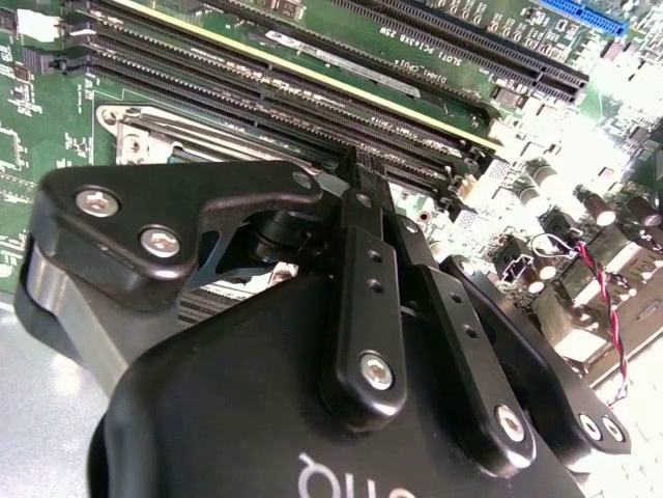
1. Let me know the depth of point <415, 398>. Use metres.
About 0.076 metres.
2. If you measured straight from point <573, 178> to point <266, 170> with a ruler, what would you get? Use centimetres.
About 11.6 centimetres.
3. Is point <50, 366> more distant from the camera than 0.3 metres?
No.
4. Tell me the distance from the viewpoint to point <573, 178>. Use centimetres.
About 15.3 centimetres.
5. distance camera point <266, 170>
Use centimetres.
About 11.2 centimetres.
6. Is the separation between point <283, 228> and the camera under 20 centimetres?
Yes.
